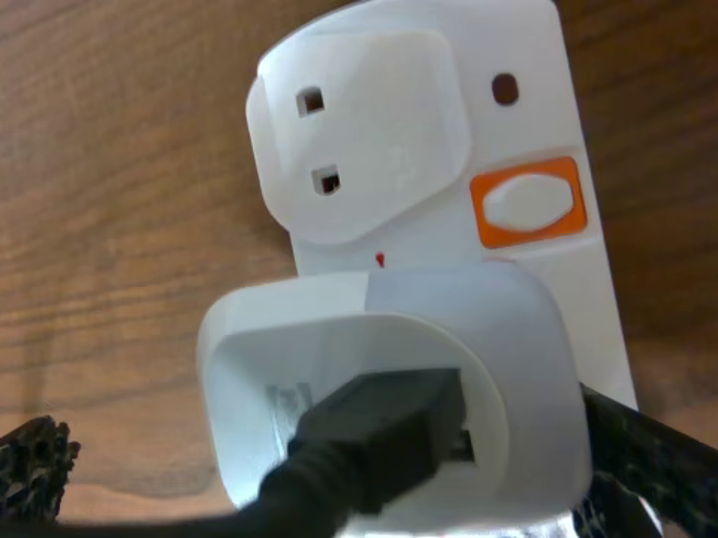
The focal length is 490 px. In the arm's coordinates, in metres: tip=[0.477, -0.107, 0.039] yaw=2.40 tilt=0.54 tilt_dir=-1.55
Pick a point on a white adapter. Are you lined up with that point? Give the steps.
White adapter: at (262, 351)
Spot straight below the gripper: (287, 444)
Offset right in the image ≈ -0.001 m
Offset up in the image ≈ 0.021 m
Image right, in the arm's axes = (cos(yaw), sin(yaw)) = (cos(2.40), sin(2.40)) = (-0.737, 0.675)
Image up, in the arm's axes = (-sin(yaw), cos(yaw)) = (-0.675, -0.737)
Move = offset right * image right + offset up * image up = -0.001 * (-0.737, 0.675) + 0.021 * (-0.675, -0.737) = (-0.013, -0.016) m
Target = tip + move = (0.477, -0.107) + (-0.013, -0.016) = (0.464, -0.123) m
Distance to move = sqrt((-0.013)^2 + (-0.016)^2) = 0.021 m
Lined up (within 0.02 m)? 0.021 >= 0.02, so no
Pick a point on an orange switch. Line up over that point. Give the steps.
Orange switch: at (530, 202)
Spot straight below the gripper: (287, 444)
Offset right in the image ≈ 0.044 m
Offset up in the image ≈ 0.048 m
Image right, in the arm's axes = (cos(yaw), sin(yaw)) = (cos(2.40), sin(2.40)) = (-0.737, 0.675)
Image up, in the arm's axes = (-sin(yaw), cos(yaw)) = (-0.675, -0.737)
Move = offset right * image right + offset up * image up = 0.044 * (-0.737, 0.675) + 0.048 * (-0.675, -0.737) = (-0.065, -0.006) m
Target = tip + move = (0.477, -0.107) + (-0.065, -0.006) = (0.412, -0.113) m
Distance to move = sqrt((-0.065)^2 + (-0.006)^2) = 0.065 m
Lined up already (within 0.02 m)? 0.065 >= 0.02, so no
